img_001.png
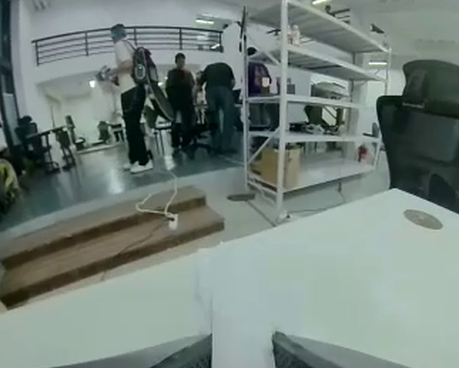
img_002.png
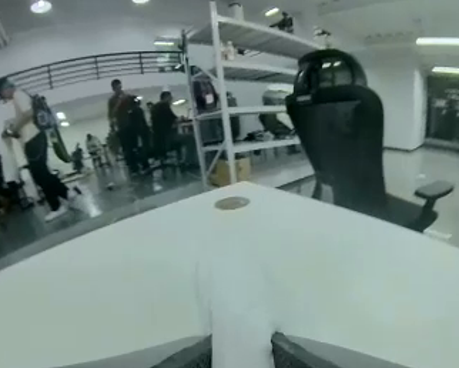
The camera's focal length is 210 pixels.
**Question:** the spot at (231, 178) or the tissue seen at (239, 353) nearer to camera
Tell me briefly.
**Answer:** Going with the tissue seen at (239, 353).

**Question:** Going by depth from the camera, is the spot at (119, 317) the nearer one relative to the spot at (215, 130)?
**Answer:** Yes

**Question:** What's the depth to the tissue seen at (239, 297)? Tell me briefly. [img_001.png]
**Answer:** Roughly 0.4 feet.

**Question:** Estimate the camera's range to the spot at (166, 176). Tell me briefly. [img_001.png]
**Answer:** About 7.7 feet from the camera.

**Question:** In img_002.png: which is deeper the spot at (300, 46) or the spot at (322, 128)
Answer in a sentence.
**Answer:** The spot at (300, 46) sits farther back.

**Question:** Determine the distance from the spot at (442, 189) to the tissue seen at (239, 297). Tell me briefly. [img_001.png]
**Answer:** Around 2.8 feet, point to point.

